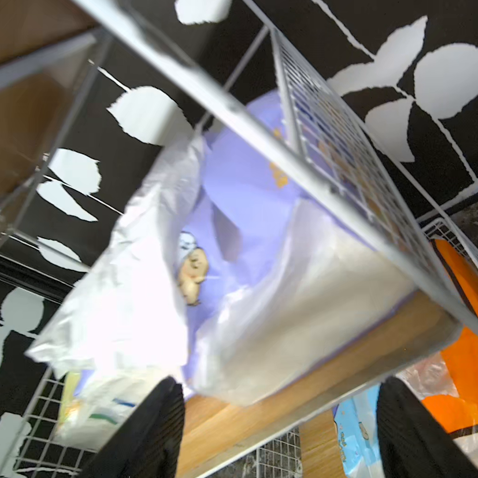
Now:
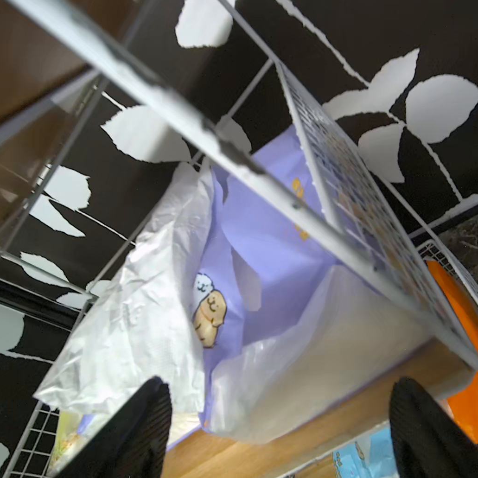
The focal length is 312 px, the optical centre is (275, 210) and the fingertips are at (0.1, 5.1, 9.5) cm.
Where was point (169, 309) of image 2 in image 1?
[153, 265]
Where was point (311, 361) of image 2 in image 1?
[289, 313]
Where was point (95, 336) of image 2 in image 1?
[86, 297]
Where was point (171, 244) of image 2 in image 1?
[157, 204]
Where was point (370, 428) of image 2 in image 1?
[354, 387]
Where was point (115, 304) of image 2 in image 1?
[104, 266]
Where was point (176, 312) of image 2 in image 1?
[159, 268]
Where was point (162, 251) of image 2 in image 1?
[147, 212]
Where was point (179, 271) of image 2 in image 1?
[163, 230]
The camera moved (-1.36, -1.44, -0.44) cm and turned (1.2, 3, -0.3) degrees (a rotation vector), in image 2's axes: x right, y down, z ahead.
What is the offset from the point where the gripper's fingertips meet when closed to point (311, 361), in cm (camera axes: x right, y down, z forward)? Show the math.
In image 1: (289, 313)
Lens distortion: small, but non-square pixels can throw off triangulation
Estimated depth: about 10.4 cm
Right of the camera: about 1.2 cm
Down from the camera: about 4.7 cm
Offset = (right, down, depth) - fingertips = (1.2, 4.7, 10.4) - (0.1, 5.1, 9.5) = (1.1, -0.4, 0.9) cm
Would the fingertips close on that exact spot? maybe
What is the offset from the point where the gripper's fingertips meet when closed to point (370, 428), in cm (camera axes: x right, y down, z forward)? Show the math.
In image 1: (354, 387)
Lens distortion: small, but non-square pixels can throw off triangulation
Estimated depth: about 11.7 cm
Right of the camera: about 3.6 cm
Down from the camera: about 7.6 cm
Offset = (right, down, depth) - fingertips = (3.6, 7.6, 11.7) - (0.1, 5.1, 9.5) = (3.5, 2.5, 2.2) cm
Would the fingertips close on that exact spot? no
